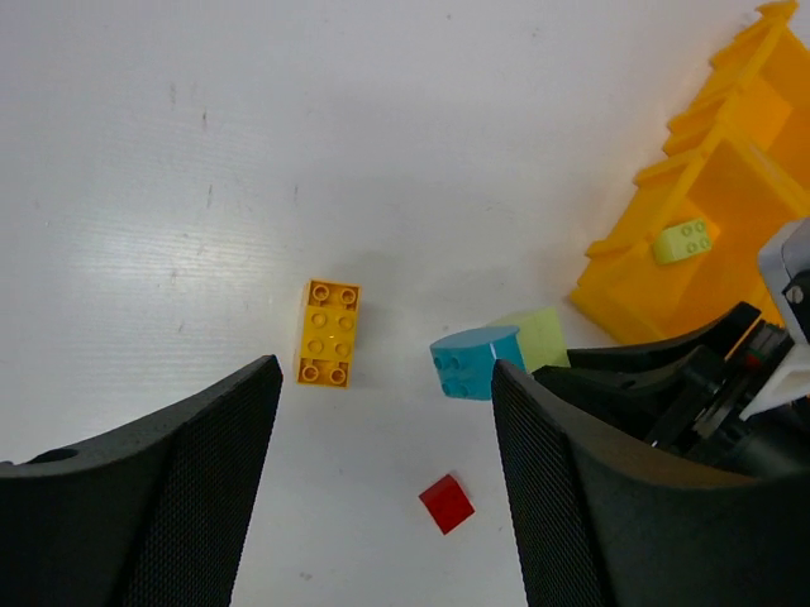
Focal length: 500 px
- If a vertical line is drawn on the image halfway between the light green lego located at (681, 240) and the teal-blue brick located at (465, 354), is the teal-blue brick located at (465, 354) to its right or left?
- left
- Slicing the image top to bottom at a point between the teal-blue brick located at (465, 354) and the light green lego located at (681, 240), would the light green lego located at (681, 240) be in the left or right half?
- right
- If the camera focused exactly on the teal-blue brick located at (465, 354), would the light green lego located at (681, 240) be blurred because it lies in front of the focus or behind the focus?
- behind the focus
